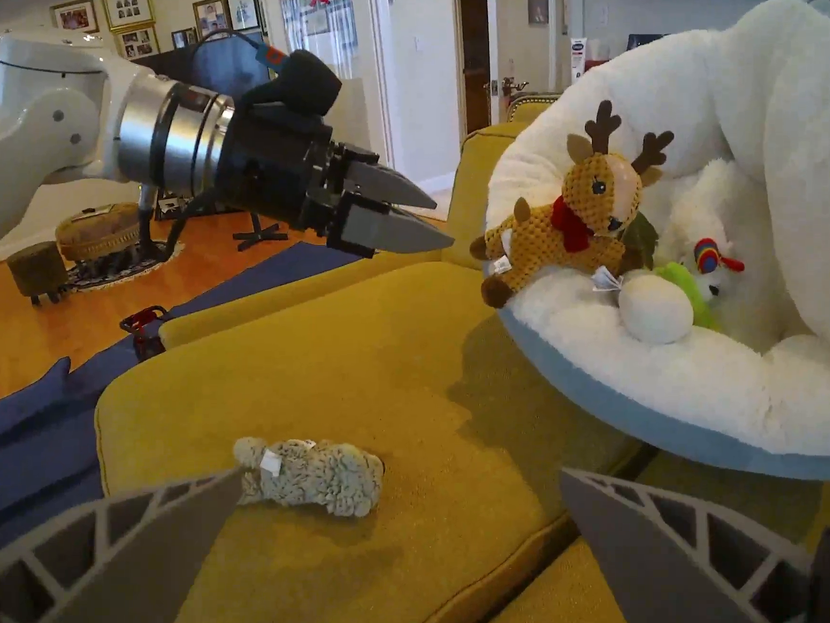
<question>Swiping on a touchscreen showing this image from the white llama straight over to the grey toy, would the swipe go right or left?</question>
<answer>left</answer>
<question>Turn the image upside down: which of the grey toy or the white llama would now appear lower?</question>
<answer>the white llama</answer>
<question>Sorting detections by x descending, would the white llama come after or before an object sitting exactly at the image centre?</question>
<answer>before</answer>
